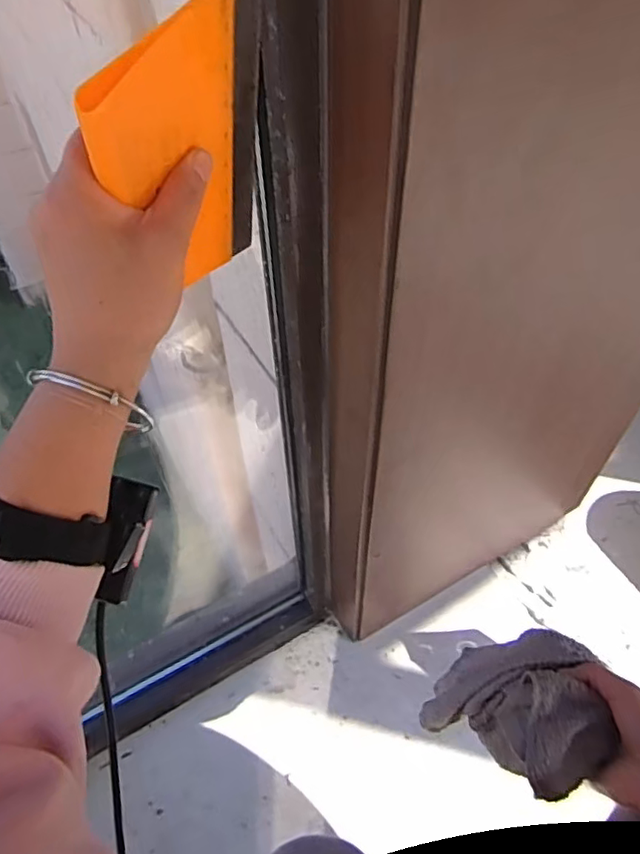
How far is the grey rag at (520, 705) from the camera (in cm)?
55.6
